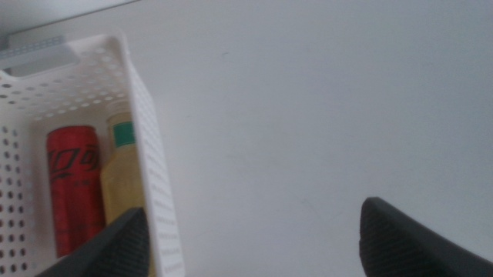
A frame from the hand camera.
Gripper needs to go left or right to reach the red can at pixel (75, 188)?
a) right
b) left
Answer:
b
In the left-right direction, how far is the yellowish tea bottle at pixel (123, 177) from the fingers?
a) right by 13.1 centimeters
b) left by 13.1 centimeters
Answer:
b
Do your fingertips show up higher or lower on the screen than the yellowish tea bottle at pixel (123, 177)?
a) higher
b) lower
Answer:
b
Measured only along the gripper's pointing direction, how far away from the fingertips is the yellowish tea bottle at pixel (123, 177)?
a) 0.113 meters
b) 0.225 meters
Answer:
b
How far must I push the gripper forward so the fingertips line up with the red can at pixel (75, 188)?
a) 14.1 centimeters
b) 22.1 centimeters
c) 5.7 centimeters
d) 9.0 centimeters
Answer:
b
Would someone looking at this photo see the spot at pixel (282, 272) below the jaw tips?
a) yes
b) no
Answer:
a
